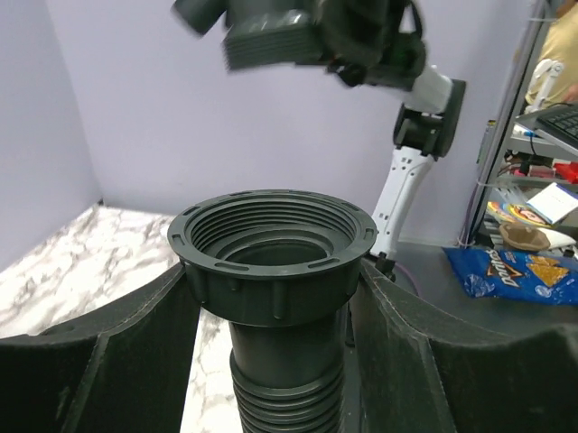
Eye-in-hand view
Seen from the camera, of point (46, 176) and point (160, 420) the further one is point (46, 176).
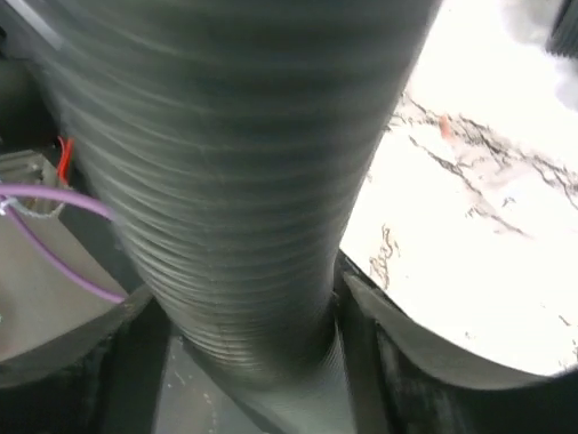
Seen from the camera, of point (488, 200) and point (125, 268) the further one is point (125, 268).
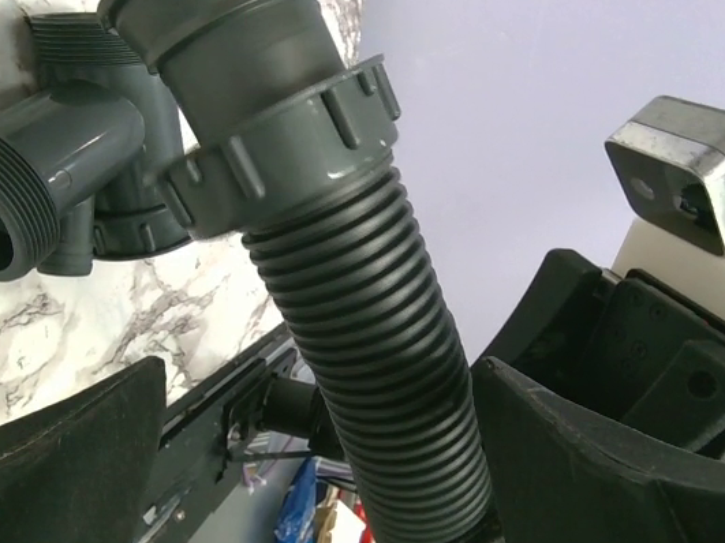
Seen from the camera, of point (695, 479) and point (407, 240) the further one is point (407, 240).
